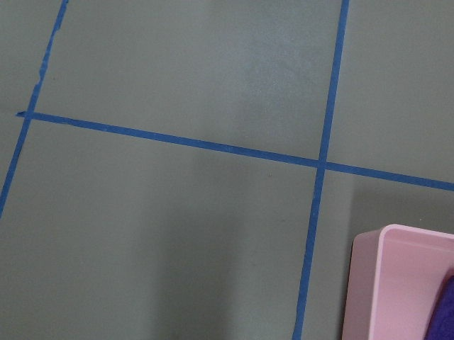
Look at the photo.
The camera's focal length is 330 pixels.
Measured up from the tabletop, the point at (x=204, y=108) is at 0 inches.
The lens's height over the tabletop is 16 inches.
